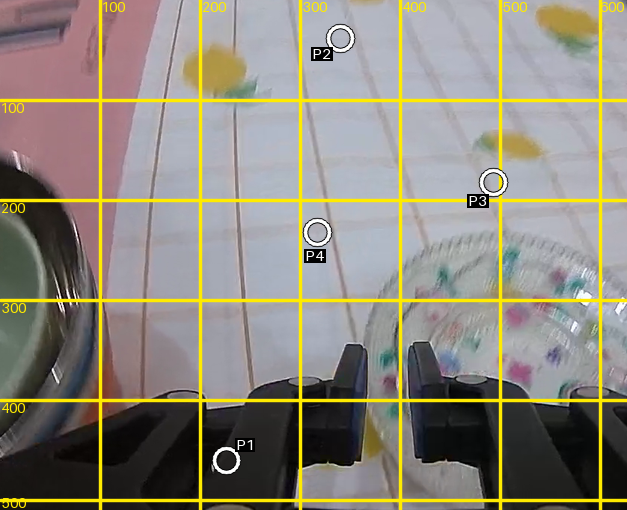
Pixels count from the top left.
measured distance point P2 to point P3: 18.8 cm
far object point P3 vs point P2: Point P2
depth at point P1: 7.6 cm
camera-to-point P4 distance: 29.9 cm
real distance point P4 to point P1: 22.7 cm
